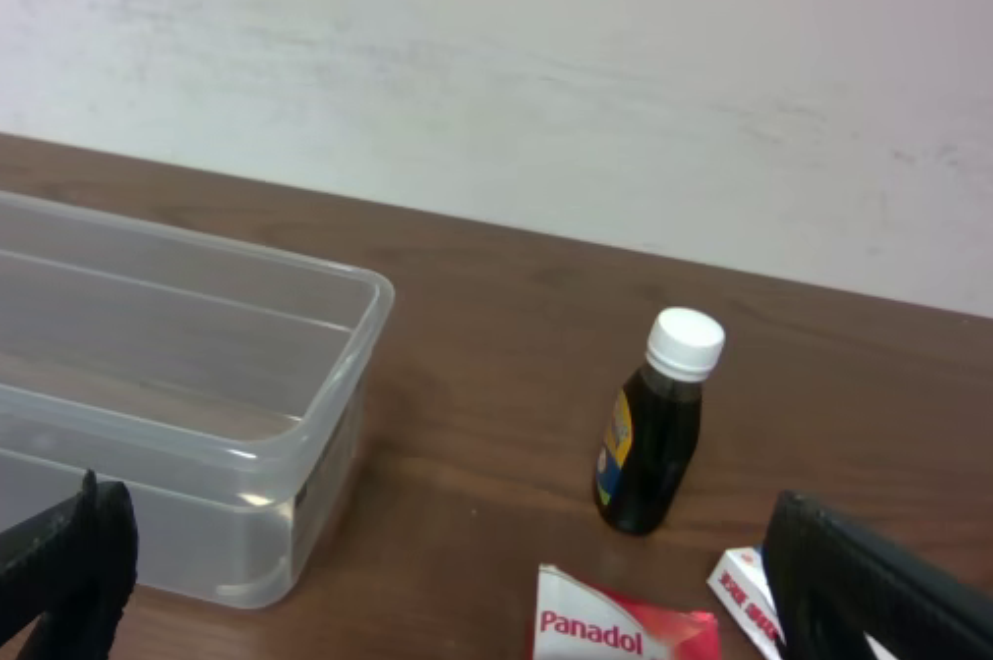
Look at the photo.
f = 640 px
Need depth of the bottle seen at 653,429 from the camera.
28.7 cm

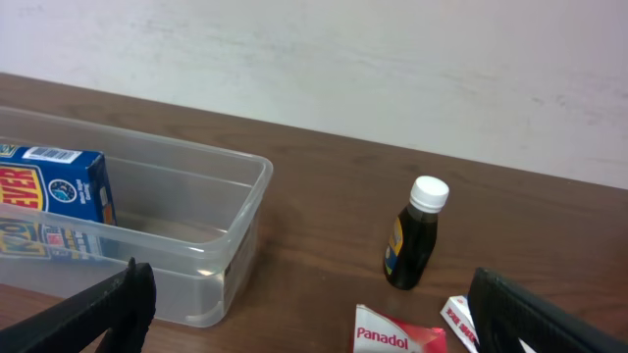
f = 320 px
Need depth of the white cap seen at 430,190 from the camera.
27.1 cm

